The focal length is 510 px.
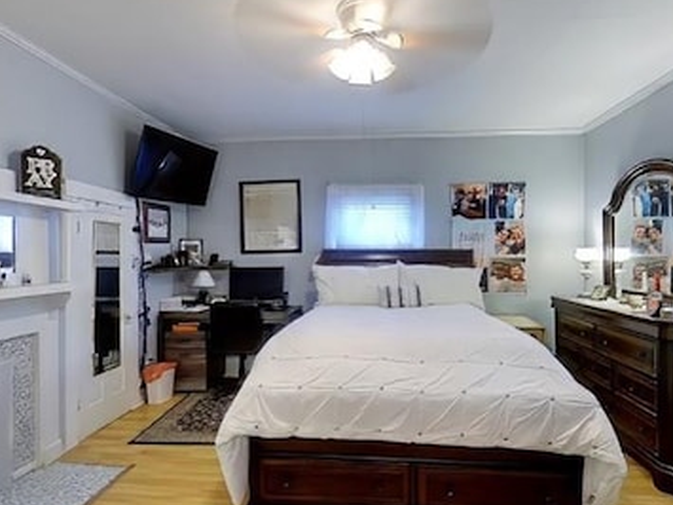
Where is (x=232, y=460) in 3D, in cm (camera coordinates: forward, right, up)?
(247, -50, -100)

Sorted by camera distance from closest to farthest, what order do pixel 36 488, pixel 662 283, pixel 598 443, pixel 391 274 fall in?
pixel 598 443 < pixel 36 488 < pixel 662 283 < pixel 391 274

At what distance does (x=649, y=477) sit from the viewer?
300 centimetres

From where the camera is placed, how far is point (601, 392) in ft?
11.8

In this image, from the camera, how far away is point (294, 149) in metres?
5.55

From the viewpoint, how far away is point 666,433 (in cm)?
285

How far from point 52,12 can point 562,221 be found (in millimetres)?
4659

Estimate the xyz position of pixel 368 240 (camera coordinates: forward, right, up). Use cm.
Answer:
(542, 35, 13)

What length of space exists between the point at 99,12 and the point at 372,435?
2551 mm

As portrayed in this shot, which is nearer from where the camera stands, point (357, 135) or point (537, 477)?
point (537, 477)

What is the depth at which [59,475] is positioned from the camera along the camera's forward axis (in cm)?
313

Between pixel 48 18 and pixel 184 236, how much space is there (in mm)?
3033

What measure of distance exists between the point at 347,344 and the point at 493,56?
2.03m

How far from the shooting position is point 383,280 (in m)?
4.58

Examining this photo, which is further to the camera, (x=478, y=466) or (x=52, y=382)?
(x=52, y=382)

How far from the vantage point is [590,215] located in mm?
5063

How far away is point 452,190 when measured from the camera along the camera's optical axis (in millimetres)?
5370

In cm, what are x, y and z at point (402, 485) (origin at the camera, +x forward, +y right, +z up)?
(244, 32, -111)

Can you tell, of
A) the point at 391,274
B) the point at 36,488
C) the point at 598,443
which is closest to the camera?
the point at 598,443

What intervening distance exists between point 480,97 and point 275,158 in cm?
235

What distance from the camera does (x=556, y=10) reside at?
8.58 feet

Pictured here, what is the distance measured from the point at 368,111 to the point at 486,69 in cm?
129

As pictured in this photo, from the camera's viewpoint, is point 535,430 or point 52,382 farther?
point 52,382
